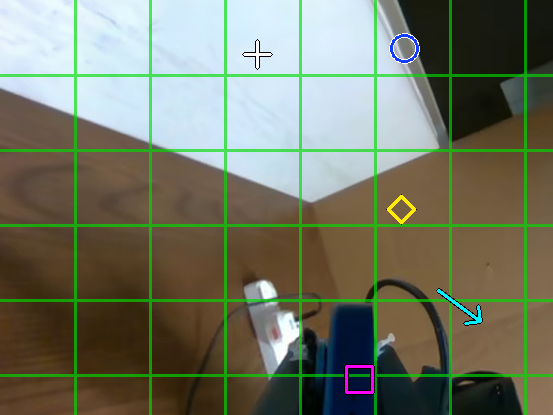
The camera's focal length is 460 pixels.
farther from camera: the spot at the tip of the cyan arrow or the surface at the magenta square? The more distant is the spot at the tip of the cyan arrow.
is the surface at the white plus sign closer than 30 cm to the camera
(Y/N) N
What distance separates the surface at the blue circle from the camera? It's 62.4 cm away.
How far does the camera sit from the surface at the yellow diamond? 108.0 cm or so.
